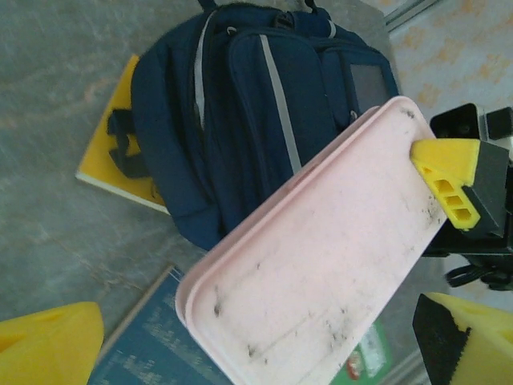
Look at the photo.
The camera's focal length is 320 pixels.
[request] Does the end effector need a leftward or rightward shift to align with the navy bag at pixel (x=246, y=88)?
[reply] left
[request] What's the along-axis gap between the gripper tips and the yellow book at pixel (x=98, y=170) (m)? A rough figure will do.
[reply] 0.19 meters
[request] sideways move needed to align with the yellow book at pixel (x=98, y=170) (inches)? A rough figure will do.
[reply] left by 6 inches
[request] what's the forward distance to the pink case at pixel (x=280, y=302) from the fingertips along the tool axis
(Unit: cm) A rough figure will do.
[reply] 4 centimeters
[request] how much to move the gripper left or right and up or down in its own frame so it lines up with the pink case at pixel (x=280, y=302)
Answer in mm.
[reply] right by 12 millimeters, down by 42 millimeters
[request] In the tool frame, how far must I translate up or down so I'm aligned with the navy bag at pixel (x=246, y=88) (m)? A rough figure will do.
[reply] up by 0.03 meters
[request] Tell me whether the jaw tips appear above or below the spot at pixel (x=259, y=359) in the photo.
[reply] above
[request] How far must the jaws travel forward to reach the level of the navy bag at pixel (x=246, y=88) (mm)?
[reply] 263 millimeters
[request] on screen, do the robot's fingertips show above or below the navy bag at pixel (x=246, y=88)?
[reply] below
